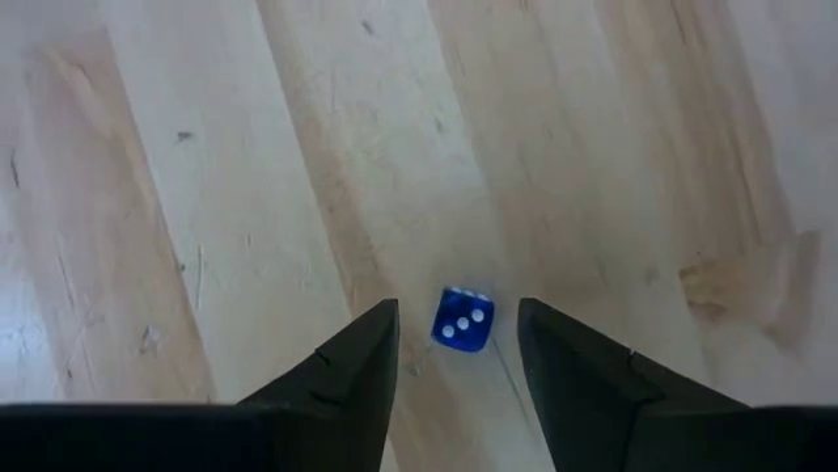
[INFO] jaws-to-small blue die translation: Left by 1 mm, down by 1 mm, back by 5 mm.
